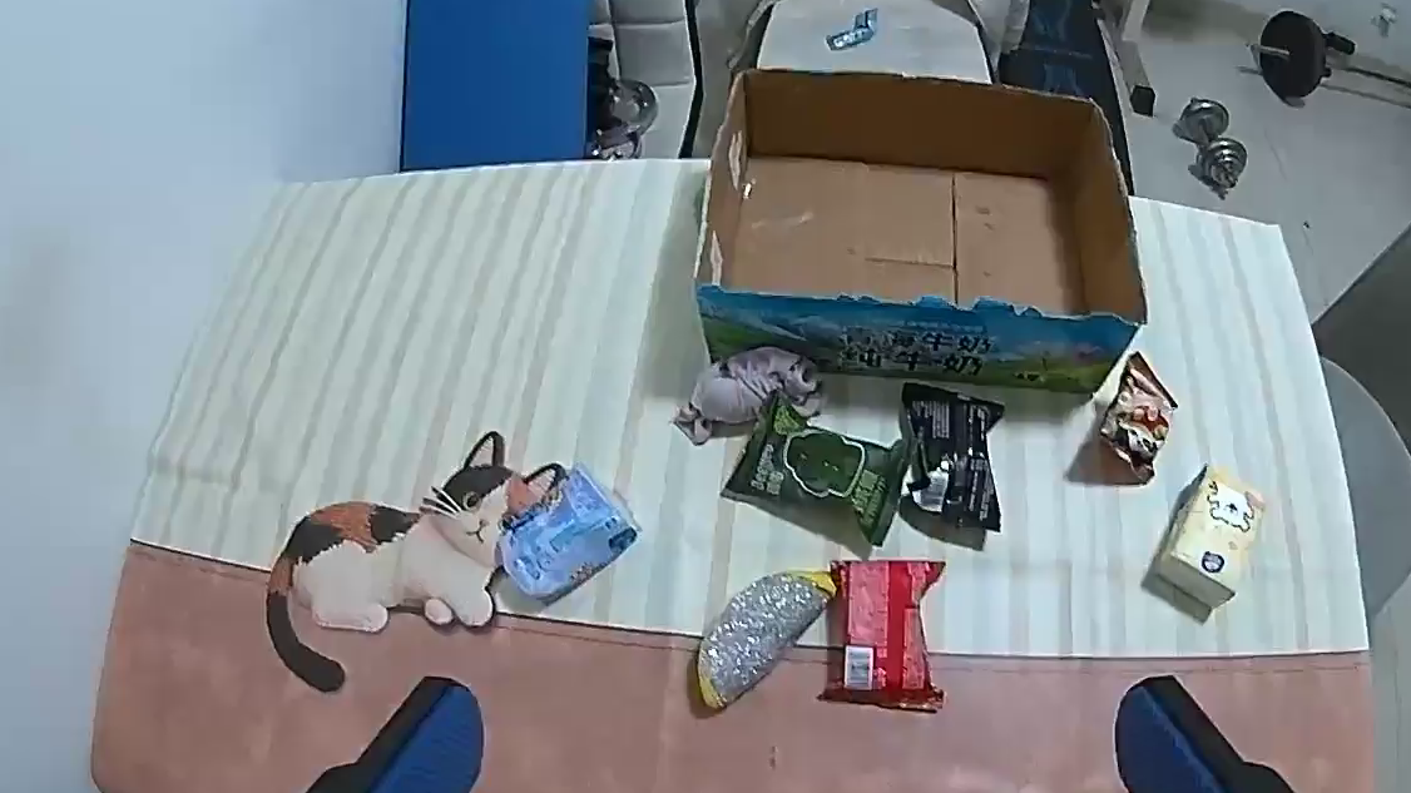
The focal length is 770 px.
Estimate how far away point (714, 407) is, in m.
0.589
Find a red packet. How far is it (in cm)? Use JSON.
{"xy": [884, 633], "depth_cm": 52.0}
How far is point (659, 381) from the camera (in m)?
0.632
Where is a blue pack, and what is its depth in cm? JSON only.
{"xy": [564, 533], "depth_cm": 53.7}
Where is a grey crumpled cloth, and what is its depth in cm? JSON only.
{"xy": [743, 388], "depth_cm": 58.3}
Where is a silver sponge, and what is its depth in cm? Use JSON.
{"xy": [762, 639], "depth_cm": 52.0}
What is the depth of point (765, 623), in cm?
52.3
